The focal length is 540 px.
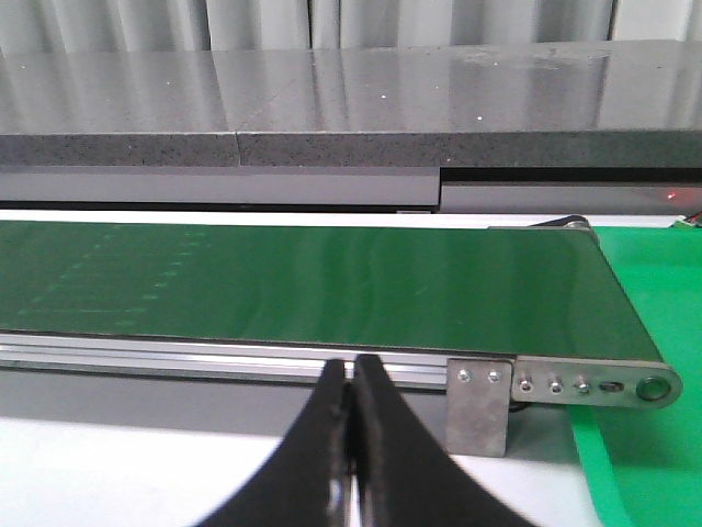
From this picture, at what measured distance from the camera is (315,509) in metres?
0.063

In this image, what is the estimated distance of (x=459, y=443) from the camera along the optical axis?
0.316m

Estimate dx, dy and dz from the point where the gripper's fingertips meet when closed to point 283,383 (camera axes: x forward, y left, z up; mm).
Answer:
(247, 46, -57)

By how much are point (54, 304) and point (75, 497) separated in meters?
0.119

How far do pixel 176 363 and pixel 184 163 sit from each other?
34.7 centimetres

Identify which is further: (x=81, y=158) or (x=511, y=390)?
(x=81, y=158)

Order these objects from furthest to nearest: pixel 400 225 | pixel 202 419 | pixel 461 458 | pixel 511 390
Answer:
pixel 400 225, pixel 202 419, pixel 461 458, pixel 511 390

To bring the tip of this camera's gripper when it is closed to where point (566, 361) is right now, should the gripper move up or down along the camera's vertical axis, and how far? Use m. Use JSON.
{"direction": "down", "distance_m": 0.025}

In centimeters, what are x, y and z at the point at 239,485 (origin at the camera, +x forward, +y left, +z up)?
(30.9, 6.1, -13.4)

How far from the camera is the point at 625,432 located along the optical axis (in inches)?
12.78

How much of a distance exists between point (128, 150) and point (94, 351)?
1.147ft

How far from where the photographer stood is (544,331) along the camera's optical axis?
304 mm

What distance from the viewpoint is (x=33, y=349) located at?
0.329 meters

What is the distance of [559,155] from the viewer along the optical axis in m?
0.555

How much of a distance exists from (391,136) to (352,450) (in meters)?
0.506

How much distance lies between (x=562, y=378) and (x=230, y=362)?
0.182m

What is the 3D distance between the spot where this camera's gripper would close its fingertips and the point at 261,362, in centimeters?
20.5

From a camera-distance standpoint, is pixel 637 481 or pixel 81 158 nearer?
pixel 637 481

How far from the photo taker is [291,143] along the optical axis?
587mm

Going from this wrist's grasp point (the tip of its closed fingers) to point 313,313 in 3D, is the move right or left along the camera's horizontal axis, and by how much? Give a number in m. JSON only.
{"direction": "left", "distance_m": 0.024}

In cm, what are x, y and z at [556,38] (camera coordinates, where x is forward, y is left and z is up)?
(110.7, -42.5, 43.0)

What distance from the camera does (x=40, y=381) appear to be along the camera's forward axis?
0.393 m

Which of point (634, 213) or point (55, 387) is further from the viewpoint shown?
point (634, 213)

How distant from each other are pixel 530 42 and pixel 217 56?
0.630 m

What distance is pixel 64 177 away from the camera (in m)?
0.648

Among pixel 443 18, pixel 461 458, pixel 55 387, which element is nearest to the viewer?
pixel 461 458

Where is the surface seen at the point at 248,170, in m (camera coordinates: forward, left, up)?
(0.618, 0.113, 0.092)
